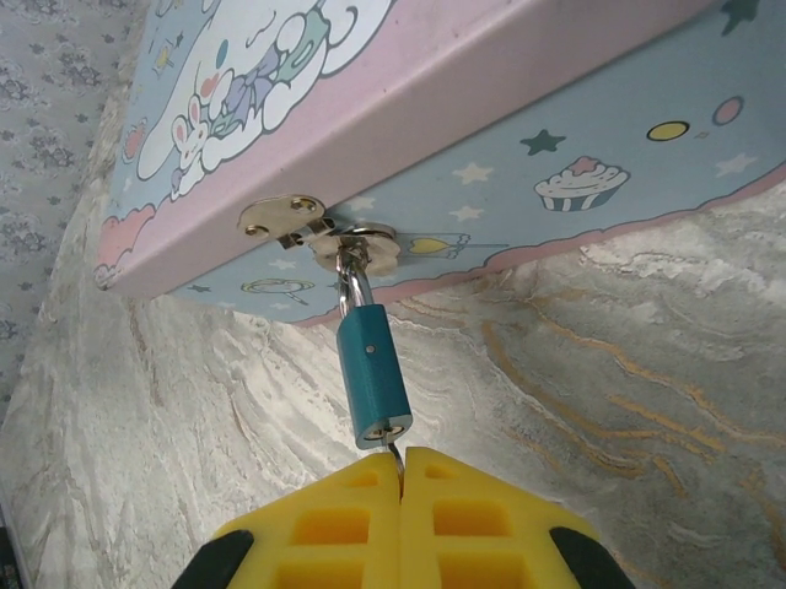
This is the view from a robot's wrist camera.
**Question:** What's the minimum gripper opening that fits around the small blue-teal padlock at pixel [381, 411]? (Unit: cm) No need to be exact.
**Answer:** 1cm.

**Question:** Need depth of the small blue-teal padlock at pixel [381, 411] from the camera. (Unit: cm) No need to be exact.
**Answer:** 9cm.

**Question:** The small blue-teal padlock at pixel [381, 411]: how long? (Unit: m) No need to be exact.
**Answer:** 0.04m.

